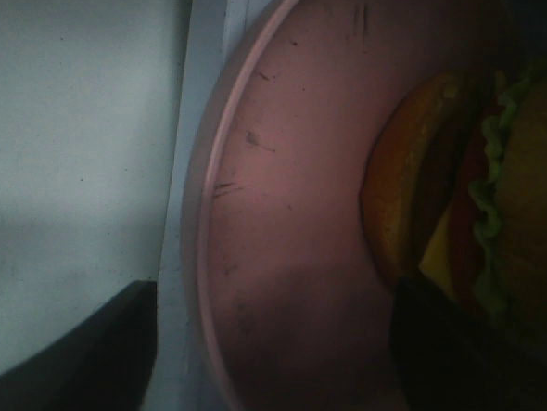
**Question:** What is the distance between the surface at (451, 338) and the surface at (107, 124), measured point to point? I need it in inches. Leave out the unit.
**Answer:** 6.0

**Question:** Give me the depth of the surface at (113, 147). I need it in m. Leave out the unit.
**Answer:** 0.189

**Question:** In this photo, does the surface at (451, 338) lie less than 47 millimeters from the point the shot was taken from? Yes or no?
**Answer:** no

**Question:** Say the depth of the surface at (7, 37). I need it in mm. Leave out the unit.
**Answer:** 162

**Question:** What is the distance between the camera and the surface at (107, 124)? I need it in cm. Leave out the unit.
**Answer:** 18.7

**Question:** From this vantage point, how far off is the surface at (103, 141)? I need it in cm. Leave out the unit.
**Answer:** 18.7

